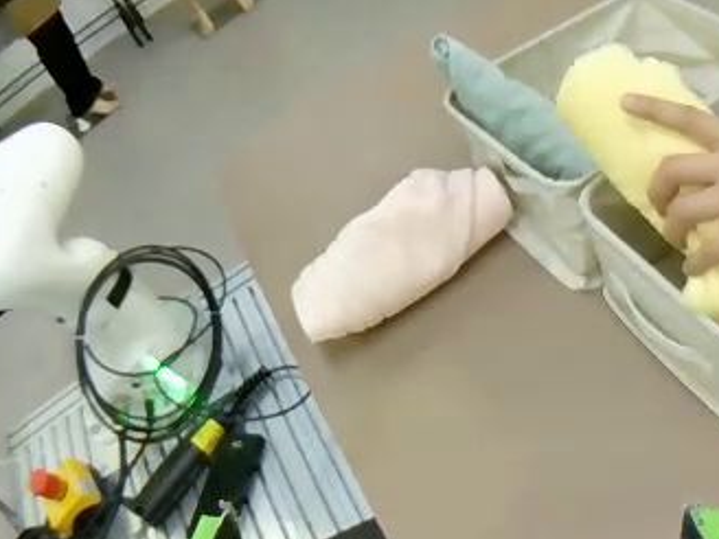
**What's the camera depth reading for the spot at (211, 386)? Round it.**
1.05 meters.

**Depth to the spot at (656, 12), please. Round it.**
0.81 meters.

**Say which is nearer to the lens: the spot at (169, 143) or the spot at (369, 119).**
The spot at (369, 119).

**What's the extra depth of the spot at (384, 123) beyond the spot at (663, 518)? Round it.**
0.48 meters.

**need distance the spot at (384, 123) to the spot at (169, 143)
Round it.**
2.38 meters.

